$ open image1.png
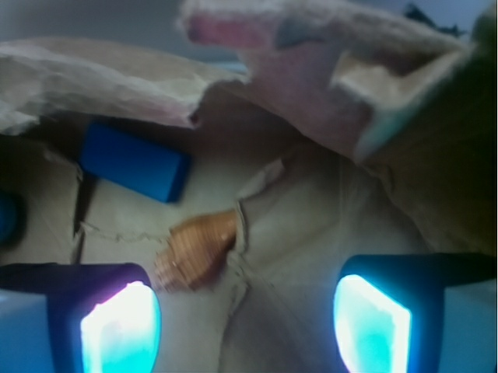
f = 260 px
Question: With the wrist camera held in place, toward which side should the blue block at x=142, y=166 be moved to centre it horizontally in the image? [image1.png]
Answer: right

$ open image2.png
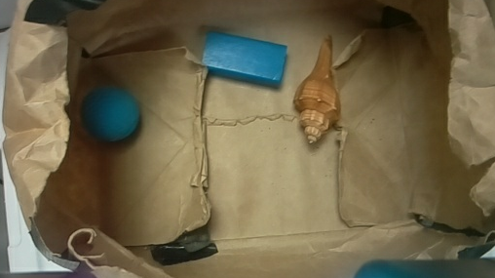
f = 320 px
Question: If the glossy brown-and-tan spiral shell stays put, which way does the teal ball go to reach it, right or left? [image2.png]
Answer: right

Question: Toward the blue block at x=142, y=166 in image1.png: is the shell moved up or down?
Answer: up

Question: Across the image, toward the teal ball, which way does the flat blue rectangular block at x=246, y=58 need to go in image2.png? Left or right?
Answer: left

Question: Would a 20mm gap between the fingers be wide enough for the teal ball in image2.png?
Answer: no

